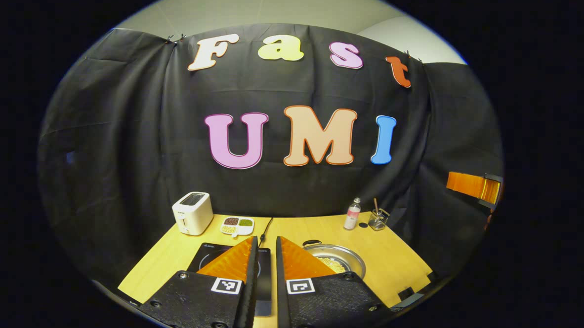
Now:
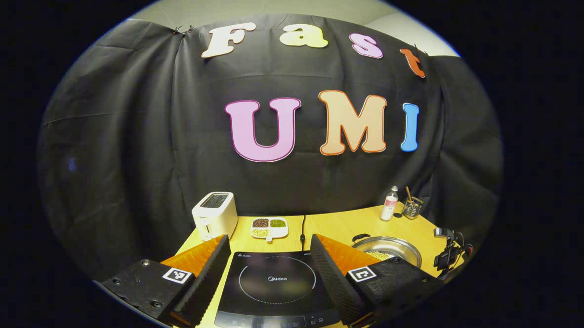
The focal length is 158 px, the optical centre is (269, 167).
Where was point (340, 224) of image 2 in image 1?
[303, 228]
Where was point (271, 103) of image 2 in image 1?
[243, 118]
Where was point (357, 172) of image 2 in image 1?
[322, 182]
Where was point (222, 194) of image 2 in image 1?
[200, 194]
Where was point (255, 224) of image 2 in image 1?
[226, 221]
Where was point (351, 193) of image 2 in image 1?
[316, 201]
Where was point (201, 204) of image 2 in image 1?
[181, 201]
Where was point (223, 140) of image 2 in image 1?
[203, 148]
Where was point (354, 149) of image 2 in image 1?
[317, 161]
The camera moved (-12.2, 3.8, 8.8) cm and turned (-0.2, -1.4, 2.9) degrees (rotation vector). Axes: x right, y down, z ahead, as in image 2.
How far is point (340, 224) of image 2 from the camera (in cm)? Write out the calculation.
Same point in image 1: (303, 228)
Lens distortion: too large to triangulate
Estimated depth ~ 61.4 cm
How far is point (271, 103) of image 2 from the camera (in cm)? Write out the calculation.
Same point in image 1: (243, 118)
Lens distortion: too large to triangulate
Estimated depth ~ 58.6 cm
